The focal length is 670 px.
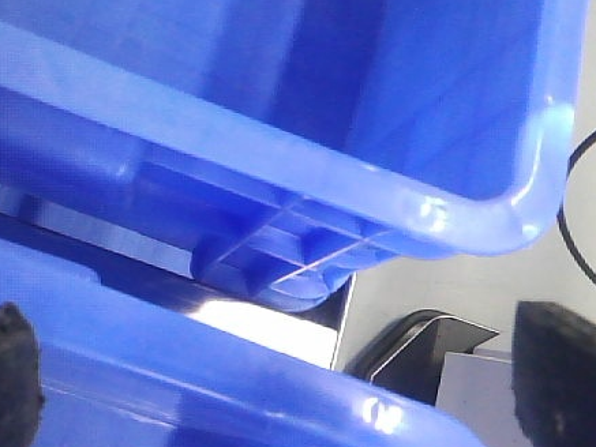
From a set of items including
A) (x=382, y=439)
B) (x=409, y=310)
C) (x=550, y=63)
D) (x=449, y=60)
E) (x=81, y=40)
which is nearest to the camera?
(x=382, y=439)

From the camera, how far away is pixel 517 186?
182mm

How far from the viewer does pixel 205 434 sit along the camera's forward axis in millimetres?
299

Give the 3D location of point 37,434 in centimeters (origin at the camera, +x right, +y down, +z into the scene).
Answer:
(-10.9, 8.8, 28.4)

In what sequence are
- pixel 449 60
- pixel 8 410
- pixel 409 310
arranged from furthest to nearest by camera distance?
1. pixel 409 310
2. pixel 449 60
3. pixel 8 410

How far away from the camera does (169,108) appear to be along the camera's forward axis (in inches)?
6.08

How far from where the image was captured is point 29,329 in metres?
0.113

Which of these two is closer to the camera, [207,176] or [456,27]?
[207,176]

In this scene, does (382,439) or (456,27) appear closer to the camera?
(382,439)

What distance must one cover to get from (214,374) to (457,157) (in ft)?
0.380

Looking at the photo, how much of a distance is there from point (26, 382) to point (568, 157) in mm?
149

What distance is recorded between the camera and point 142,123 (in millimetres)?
153

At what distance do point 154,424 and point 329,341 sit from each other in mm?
86

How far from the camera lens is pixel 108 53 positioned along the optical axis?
33.0cm

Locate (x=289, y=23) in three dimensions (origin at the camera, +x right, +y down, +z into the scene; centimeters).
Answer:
(-0.5, -11.0, 36.7)

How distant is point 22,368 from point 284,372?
0.191 ft

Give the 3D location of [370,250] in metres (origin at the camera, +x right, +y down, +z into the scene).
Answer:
(0.022, 0.008, 0.209)

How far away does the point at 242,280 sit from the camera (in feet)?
0.980

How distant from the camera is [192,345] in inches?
5.67

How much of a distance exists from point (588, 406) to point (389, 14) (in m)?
0.308

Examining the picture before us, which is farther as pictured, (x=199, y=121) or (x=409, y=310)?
(x=409, y=310)

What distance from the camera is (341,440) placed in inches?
5.96
